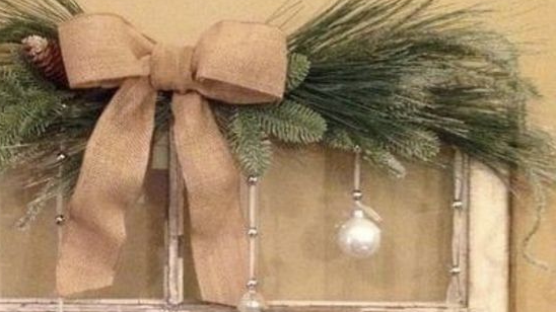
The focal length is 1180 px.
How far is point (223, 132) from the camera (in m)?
1.310
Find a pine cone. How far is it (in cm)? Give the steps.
Position in the image: (46, 58)
Endpoints: (28, 36), (67, 86)
Size in pixels = sqrt((67 - 28)^2 + (86 - 36)^2) = 63 px
Real size ≈ 6.9 cm
Depth = focal length * real size / size in pixels = 1180 * 6.9 / 63 = 129.2 cm
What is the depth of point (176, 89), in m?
1.290
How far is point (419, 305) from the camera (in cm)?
135.7
